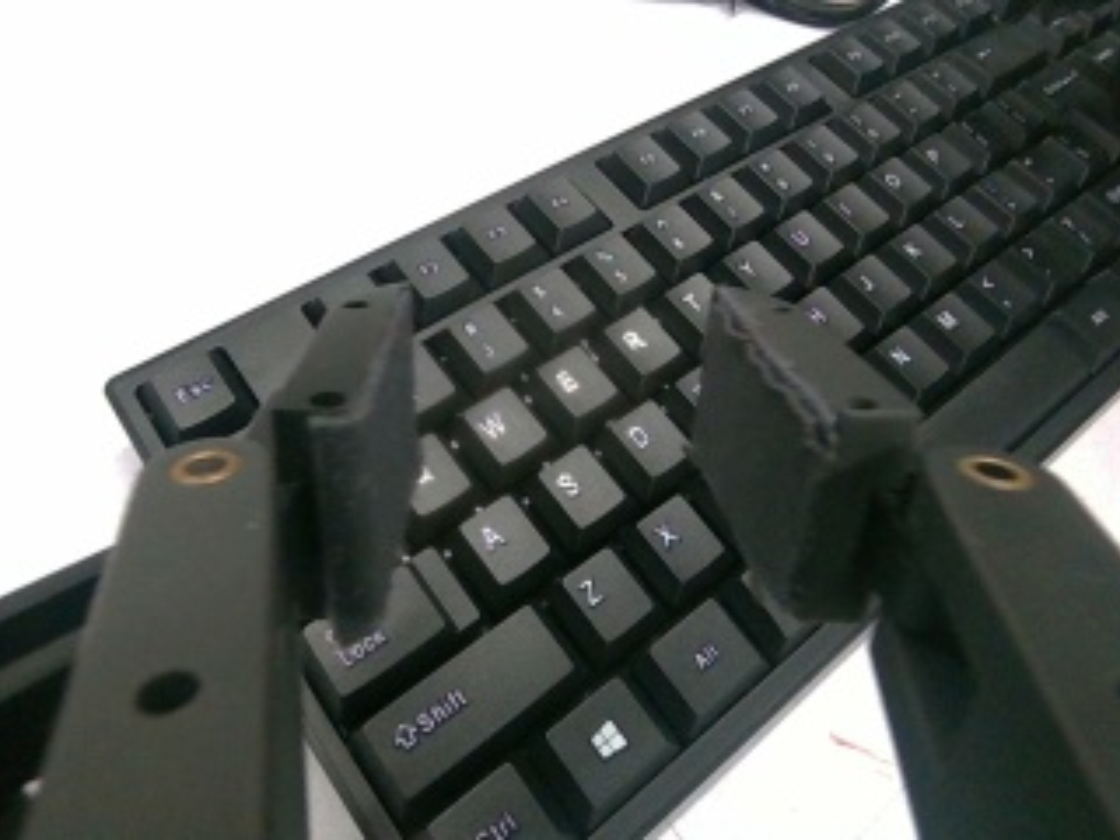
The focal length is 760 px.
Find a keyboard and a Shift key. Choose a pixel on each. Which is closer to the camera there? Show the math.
Keyboard: pixel (908, 183), depth ≈ 20.0 cm
Shift key: pixel (453, 722), depth ≈ 12.7 cm
Comparison: 12.7 < 20.0
Closer to the camera: Shift key
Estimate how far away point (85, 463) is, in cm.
16.0
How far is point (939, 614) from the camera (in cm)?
7.3
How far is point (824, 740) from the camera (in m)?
0.15
